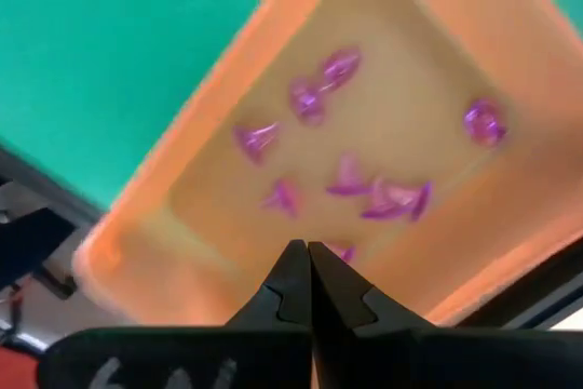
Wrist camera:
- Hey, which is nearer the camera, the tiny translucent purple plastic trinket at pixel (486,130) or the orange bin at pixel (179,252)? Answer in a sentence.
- Of the two, the tiny translucent purple plastic trinket at pixel (486,130) and the orange bin at pixel (179,252), the one nearest the camera is the tiny translucent purple plastic trinket.
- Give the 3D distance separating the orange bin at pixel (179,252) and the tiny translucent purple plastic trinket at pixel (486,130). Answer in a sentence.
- The Euclidean distance from the orange bin at pixel (179,252) to the tiny translucent purple plastic trinket at pixel (486,130) measures 17.1 cm.
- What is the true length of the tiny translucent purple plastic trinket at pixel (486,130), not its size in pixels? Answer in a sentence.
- Judging from the image, the tiny translucent purple plastic trinket at pixel (486,130) is about 2.3 cm long.
